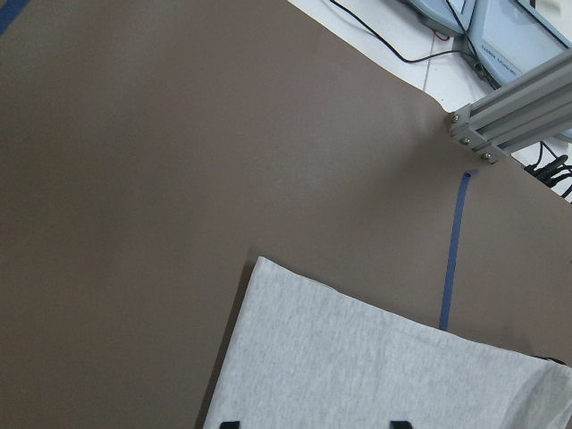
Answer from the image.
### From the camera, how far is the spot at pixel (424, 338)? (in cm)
Roughly 35.1 cm.

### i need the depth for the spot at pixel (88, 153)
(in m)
Roughly 0.266 m.

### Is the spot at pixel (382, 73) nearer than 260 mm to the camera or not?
No.

